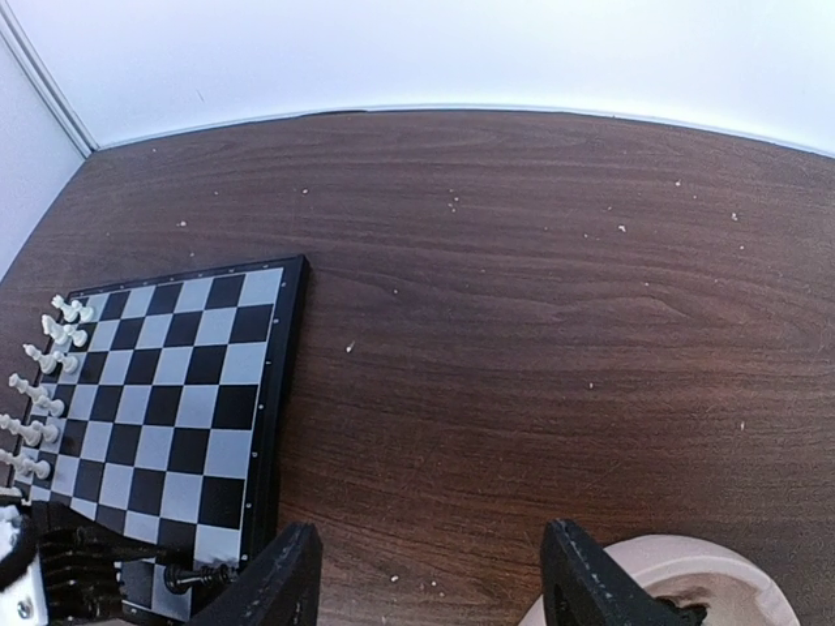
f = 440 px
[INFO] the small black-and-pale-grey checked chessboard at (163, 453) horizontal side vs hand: left
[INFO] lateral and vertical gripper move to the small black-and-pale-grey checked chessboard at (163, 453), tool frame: left 177 mm; down 103 mm
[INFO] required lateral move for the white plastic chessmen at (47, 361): left
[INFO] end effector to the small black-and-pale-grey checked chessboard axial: 130 mm
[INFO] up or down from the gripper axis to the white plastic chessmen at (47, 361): down
